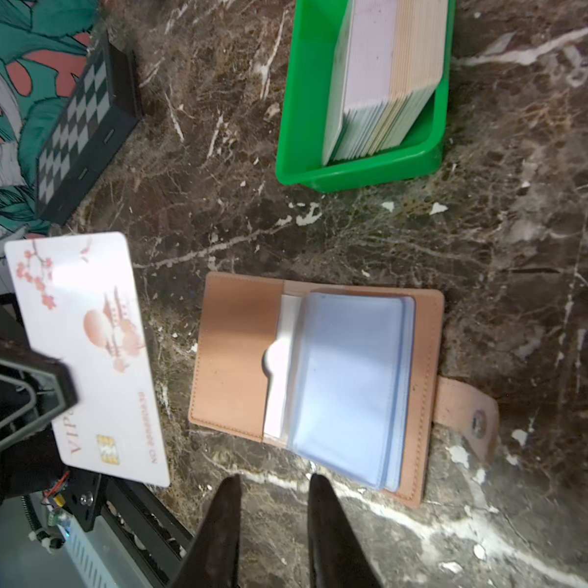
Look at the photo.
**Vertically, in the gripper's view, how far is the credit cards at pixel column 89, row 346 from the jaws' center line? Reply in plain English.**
Estimate: 24 mm up.

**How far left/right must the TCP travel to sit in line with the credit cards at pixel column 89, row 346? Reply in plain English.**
62 mm left, more or less.

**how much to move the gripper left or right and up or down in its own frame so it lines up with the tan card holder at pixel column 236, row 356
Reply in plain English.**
Move the gripper 22 mm left and 46 mm down.

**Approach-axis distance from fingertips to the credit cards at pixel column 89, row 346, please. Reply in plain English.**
About 35 mm along the axis.

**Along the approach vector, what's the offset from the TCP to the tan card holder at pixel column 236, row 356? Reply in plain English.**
The tan card holder at pixel column 236, row 356: 129 mm.

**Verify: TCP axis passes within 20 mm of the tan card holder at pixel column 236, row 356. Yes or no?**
No

